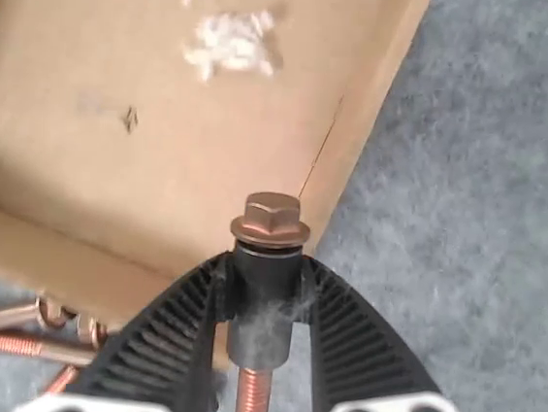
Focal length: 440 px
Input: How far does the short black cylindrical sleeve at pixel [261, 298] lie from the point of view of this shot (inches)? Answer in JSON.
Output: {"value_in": 4.4}
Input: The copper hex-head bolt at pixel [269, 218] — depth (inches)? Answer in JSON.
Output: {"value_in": 4.3}
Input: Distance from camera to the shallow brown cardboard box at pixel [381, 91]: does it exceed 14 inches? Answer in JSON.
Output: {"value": false}
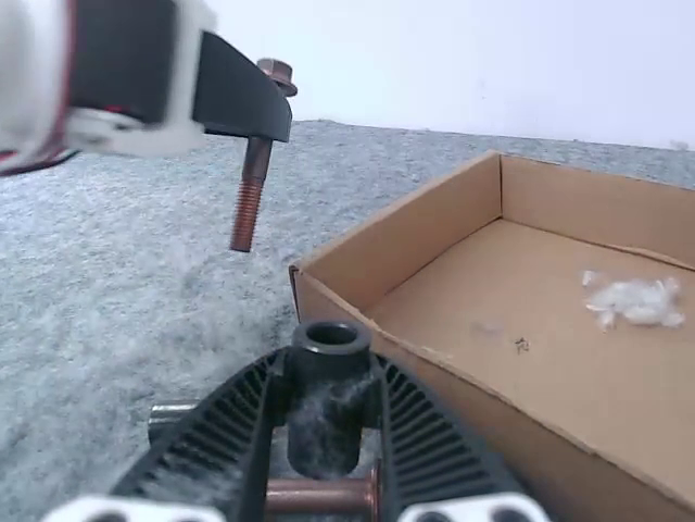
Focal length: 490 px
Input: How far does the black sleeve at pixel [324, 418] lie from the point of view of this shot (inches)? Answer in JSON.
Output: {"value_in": 4.2}
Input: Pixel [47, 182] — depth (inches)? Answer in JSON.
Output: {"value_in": 16.4}
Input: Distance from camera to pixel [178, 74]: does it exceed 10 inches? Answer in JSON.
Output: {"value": false}
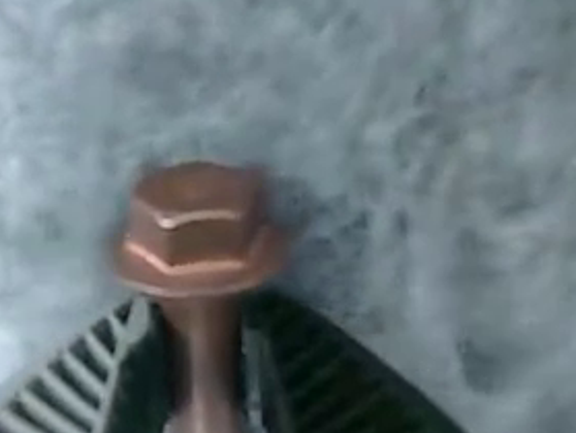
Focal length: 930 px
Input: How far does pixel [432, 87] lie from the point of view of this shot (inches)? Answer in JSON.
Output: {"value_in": 4.2}
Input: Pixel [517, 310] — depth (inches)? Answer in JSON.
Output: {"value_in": 4.6}
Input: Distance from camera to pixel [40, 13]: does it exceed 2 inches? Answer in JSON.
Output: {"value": true}
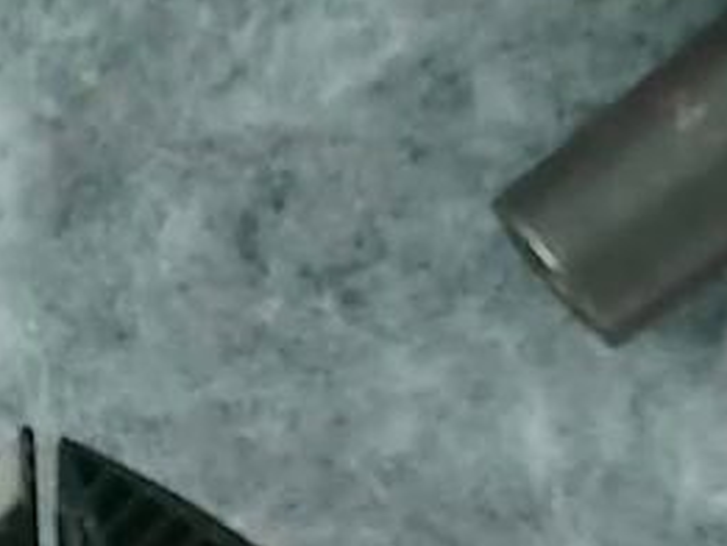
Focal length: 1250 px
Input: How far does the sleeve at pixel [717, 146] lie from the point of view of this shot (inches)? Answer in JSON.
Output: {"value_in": 4.4}
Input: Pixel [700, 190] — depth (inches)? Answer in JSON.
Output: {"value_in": 4.4}
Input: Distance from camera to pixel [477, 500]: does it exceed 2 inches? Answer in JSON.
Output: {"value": true}
